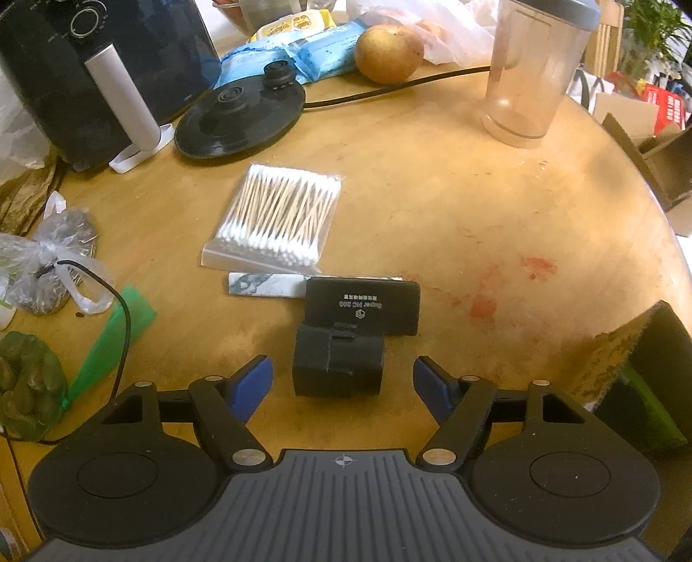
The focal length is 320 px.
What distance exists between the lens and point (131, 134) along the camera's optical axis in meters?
0.247

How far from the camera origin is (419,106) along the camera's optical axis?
0.296m

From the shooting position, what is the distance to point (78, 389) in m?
0.197

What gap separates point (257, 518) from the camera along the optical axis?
44 mm

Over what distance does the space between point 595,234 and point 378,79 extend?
0.899 ft

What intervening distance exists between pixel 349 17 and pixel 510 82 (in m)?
0.280

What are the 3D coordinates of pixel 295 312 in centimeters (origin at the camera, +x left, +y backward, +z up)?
(3.2, -21.6, -1.6)

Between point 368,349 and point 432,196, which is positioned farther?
point 432,196

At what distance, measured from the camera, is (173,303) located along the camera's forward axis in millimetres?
227

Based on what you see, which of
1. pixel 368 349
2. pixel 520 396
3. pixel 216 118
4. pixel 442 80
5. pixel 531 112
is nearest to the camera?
pixel 520 396

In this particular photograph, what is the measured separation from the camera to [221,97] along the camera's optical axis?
0.893 ft

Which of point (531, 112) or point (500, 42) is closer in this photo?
point (500, 42)

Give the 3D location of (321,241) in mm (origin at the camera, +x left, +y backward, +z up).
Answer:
(15, -226, 34)

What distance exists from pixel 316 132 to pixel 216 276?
0.169 meters

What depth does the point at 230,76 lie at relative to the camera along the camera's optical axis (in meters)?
0.335

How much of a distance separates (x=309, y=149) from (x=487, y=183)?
0.537ft

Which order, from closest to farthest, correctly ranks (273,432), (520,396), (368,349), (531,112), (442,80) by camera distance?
(520,396), (368,349), (273,432), (531,112), (442,80)

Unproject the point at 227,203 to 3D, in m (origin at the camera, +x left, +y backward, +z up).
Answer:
(0.101, -0.261, 0.074)

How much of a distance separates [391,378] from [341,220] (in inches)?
4.84

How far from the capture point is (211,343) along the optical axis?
0.695 ft

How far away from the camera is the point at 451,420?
7.5 centimetres

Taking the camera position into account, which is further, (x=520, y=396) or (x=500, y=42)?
(x=500, y=42)

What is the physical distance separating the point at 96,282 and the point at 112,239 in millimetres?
59
